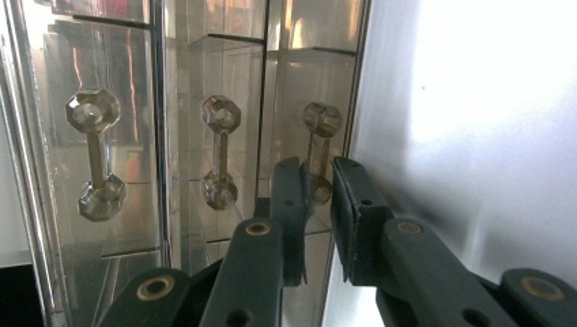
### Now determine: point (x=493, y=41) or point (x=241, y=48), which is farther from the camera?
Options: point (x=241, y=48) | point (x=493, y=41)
point (x=241, y=48)

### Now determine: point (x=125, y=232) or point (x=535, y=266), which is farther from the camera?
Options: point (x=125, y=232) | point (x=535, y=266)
point (x=125, y=232)

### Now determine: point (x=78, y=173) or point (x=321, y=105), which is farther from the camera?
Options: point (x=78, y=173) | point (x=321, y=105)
point (x=321, y=105)

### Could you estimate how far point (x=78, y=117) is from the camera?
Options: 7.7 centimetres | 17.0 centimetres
7.7 centimetres

